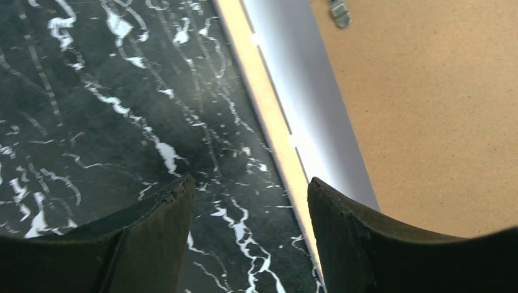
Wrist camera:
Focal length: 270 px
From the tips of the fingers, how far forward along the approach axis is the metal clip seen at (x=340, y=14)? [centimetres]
About 15.6cm, forward only.
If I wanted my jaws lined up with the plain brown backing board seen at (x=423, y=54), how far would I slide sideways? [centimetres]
Estimate: 16.2cm right.
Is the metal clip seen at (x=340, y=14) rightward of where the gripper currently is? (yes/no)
Yes
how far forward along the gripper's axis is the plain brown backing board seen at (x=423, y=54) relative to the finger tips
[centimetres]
That'd be 14.4cm.
